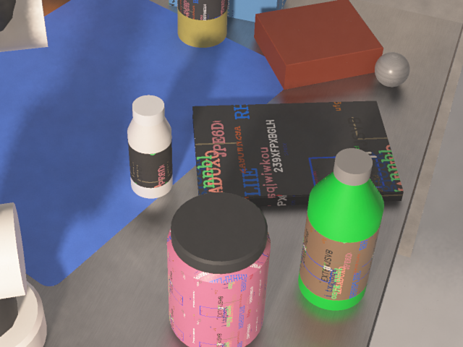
How far away from the viewer does the jar at (218,270) sit? Measure in meters. A rough figure will do. Format: JSON -> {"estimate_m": 0.69}
Which object has the greater depth, the box at (317,43) or the point at (275,251)? Format: JSON -> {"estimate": "box at (317,43)"}
How far is the jar at (218,270) away from the point at (57,144)? Measure in meters. A rough figure will do. Format: JSON -> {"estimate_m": 0.33}
Tell me the distance from the viewpoint to the point at (15,290). Measure in meters. A rough figure will do. Format: JSON -> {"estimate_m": 0.68}
Give me the direct distance from the bottle at (150,148) to the point at (66,205). Measure in meters. A rough figure will do. Format: JSON -> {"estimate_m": 0.11}
Tell me how far into the scene the book at (287,148) sits, measured from the camera. Measure in meters. A rough figure will do. Format: JSON -> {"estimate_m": 0.94}
camera to the bottle at (150,148) distance pls
Measure in meters. A rough figure will do. Format: JSON -> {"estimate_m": 0.85}
